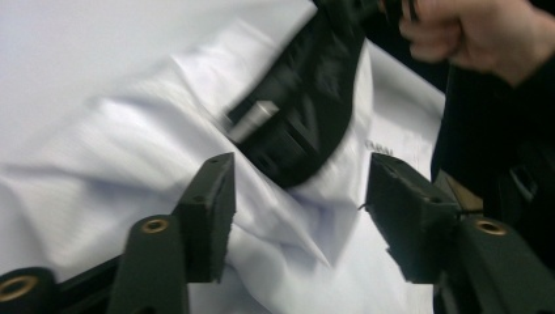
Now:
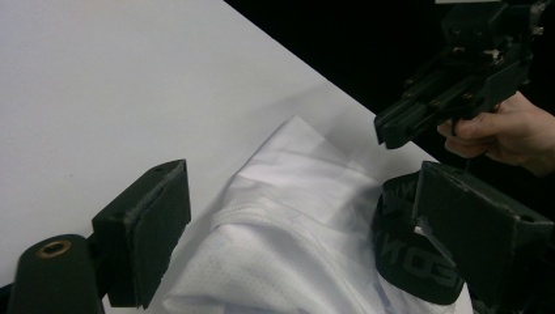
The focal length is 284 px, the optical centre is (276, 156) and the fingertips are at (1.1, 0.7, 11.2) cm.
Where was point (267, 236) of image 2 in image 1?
[158, 114]
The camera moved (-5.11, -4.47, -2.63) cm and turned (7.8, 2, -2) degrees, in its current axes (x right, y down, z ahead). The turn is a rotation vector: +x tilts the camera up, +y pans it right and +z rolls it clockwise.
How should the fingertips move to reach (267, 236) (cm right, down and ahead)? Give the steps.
Match in image 1: (158, 114)
Lens distortion: small
Without the rotation = (158, 114) rotated by (-7.8, -2, 2) degrees = (149, 148)
Parallax in x = 149 − 267 = -118 px
Pixels from centre = 149 − 276 = -127 px
Depth = (focal length × move right − pixels from centre × move ahead) ÷ parallax = (284 × (-5.11) − (-127) × (-2.63)) ÷ (-118) = (-1451.24 − 334.01) ÷ (-118) = -1785.25 ÷ (-118) = 15.1 cm
Right of the camera = (x − centre x) × depth ÷ focal length = (267 − 276) × 15.1 ÷ 284 = -0.5 cm
Down from the camera = (y − centre y) × depth ÷ focal length = (236 − 156) × 15.1 ÷ 284 = 4.3 cm
From the fingertips = (right, down, depth) − fingertips = (-0.5, 4.3, 15.1) − (1.1, 0.7, 11.2) = (-1.6, 3.6, 3.9) cm
Would the fingertips close on that exact spot? no
